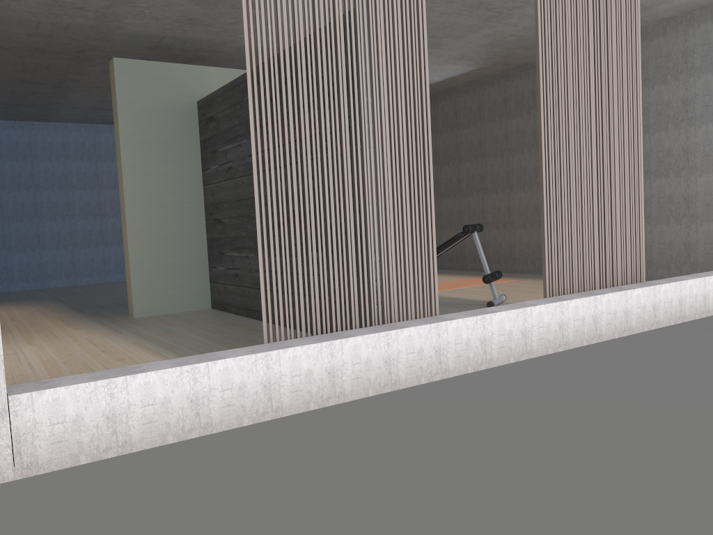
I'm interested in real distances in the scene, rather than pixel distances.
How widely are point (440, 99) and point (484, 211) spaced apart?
77.5 inches

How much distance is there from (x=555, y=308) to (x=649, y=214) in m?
3.74

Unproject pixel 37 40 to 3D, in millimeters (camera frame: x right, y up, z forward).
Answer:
(-3127, 2227, 6049)

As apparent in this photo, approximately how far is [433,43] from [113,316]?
452 cm

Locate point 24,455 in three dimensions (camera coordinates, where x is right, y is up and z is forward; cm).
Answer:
(-121, -68, 225)

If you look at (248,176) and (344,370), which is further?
(248,176)

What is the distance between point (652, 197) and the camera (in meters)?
6.80

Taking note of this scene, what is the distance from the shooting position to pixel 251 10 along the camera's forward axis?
2895 mm

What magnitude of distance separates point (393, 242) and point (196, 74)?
394 cm

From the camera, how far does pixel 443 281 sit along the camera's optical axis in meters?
8.07

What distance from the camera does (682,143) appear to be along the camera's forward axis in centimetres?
648

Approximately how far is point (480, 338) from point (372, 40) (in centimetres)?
173

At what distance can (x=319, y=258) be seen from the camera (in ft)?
10.3

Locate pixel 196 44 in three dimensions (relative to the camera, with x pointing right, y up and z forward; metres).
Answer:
(-1.68, 2.33, 6.48)

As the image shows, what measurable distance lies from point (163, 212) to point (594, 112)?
13.5 ft

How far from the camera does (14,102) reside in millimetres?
8731

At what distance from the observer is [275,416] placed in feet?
9.19

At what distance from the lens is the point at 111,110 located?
963 cm

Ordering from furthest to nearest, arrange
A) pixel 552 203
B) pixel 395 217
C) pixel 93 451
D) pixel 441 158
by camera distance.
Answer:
pixel 441 158 > pixel 552 203 > pixel 395 217 > pixel 93 451

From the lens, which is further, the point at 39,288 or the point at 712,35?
the point at 39,288

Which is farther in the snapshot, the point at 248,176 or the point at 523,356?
the point at 248,176

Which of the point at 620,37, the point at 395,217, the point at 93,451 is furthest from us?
the point at 620,37

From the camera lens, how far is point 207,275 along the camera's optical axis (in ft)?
21.2
